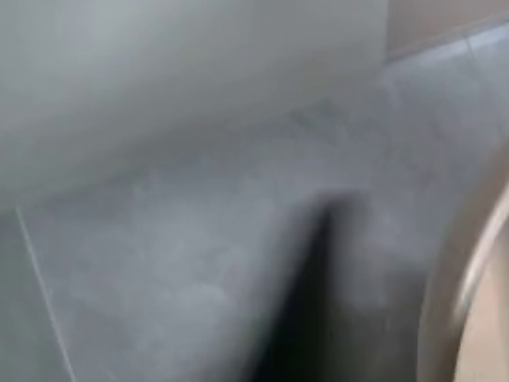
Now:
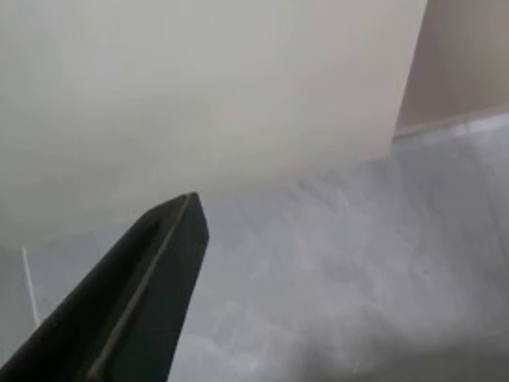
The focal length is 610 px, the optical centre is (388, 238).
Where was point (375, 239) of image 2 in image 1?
[379, 171]
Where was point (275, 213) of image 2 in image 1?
[271, 152]
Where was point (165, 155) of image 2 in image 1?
[136, 99]
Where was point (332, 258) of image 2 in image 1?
[336, 194]
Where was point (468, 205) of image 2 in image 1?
[476, 127]
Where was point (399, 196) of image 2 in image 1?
[401, 123]
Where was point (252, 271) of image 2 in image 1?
[254, 214]
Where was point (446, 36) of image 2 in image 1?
out of view
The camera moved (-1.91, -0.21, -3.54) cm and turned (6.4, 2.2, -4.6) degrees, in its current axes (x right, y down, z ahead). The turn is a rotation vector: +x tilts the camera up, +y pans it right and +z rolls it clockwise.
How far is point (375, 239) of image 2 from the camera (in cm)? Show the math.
Same point in image 1: (379, 171)
Lens distortion: small
Corrected for the turn = (379, 171) rotated by (-6.4, -2.2, 4.6) degrees = (358, 238)
Shift in x = 358 - 375 = -17 px
Pixels from centre = 358 - 388 = -30 px
Depth = (focal length * move right - pixels from centre * move ahead) / shift = (610 * (-1.91) - (-30) * (-3.54)) / (-17) = (-1165.1 - 106.2) / (-17) = -1271.3 / (-17) = 74.8 cm
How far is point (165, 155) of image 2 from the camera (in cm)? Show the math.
Same point in image 1: (136, 99)
Lens distortion: small
Corrected for the turn = (136, 99) rotated by (-6.4, -2.2, 4.6) degrees = (123, 147)
Shift in x = 123 - 165 = -42 px
Pixels from centre = 123 - 388 = -265 px
Depth = (focal length * move right - pixels from centre * move ahead) / shift = (610 * (-1.91) - (-265) * (-3.54)) / (-42) = (-1165.1 - 938.1) / (-42) = -2103.2 / (-42) = 50.1 cm
